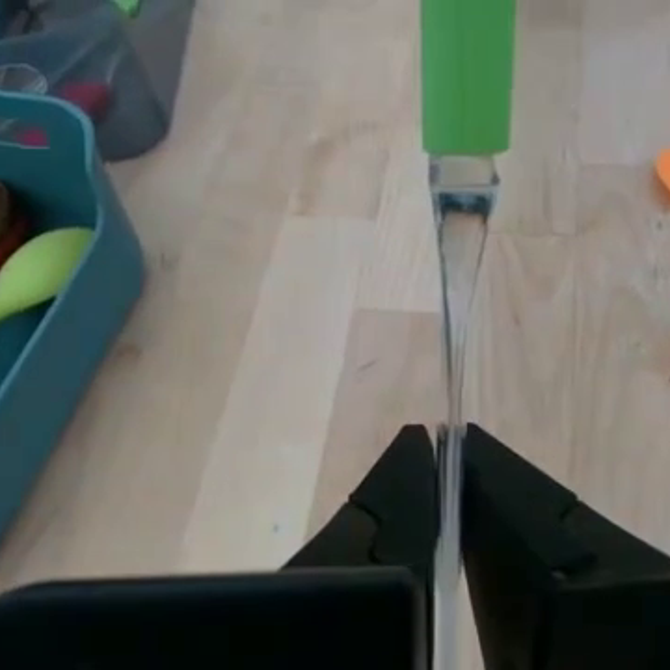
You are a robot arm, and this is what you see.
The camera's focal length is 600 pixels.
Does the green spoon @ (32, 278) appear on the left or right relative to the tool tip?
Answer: left
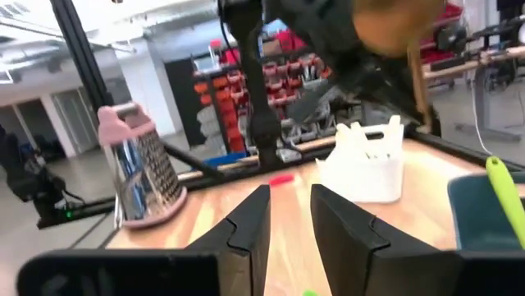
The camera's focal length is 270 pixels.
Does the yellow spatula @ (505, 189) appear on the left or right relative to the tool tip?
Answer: right
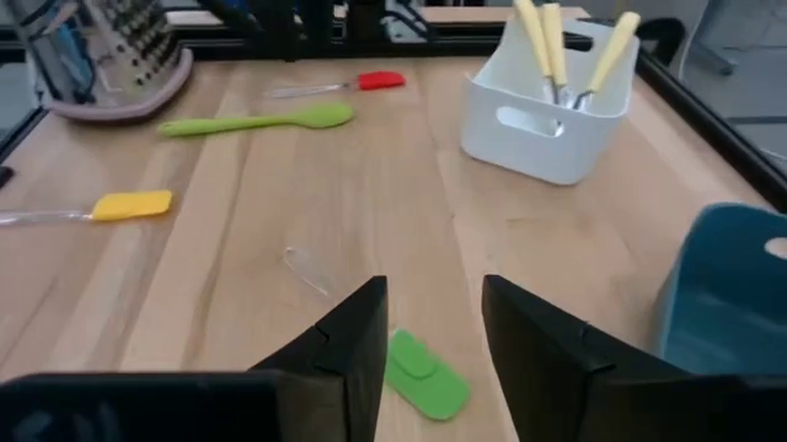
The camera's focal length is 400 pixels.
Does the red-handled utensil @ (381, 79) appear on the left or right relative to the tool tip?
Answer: left
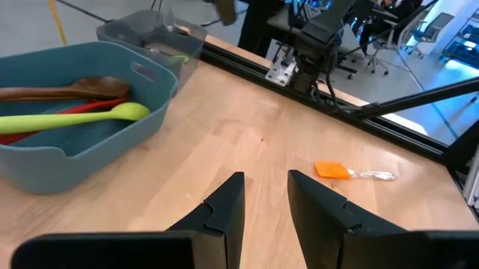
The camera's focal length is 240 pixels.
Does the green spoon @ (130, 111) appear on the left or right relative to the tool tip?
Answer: left
